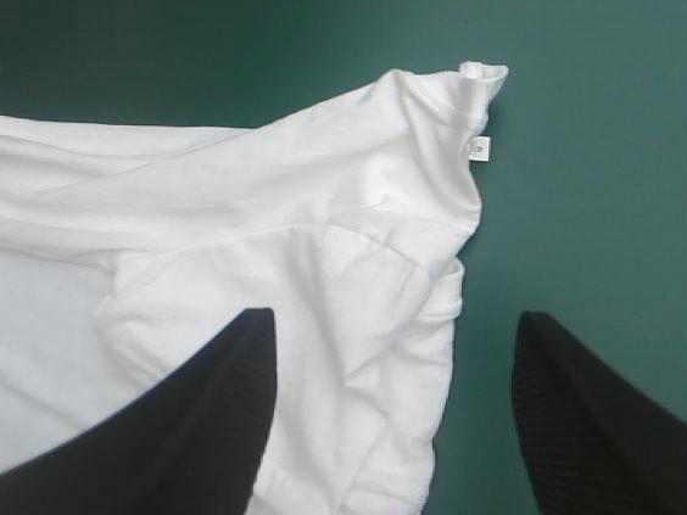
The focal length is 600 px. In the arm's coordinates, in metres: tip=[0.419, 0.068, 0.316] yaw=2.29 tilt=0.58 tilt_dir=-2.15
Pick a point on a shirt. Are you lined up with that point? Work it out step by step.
Shirt: at (269, 247)
Going straight down, the gripper lands at: (455, 328)
Gap right in the image ≈ -0.114 m
Gap up in the image ≈ 0.045 m
Image right, in the arm's axes = (cos(yaw), sin(yaw)) = (cos(2.29), sin(2.29)) = (-0.659, 0.752)
Image up, in the arm's axes = (-sin(yaw), cos(yaw)) = (-0.752, -0.659)
Move = gap right × image right + gap up × image up = -0.114 × (-0.659, 0.752) + 0.045 × (-0.752, -0.659) = (0.041, -0.115) m
Goal = tip + move = (0.419, 0.068) + (0.041, -0.115) = (0.460, -0.047) m
Length of the move = √(0.041² + (-0.115)²) = 0.122 m
Lined up (within 0.02 m)? 0.122 ≥ 0.02, so no
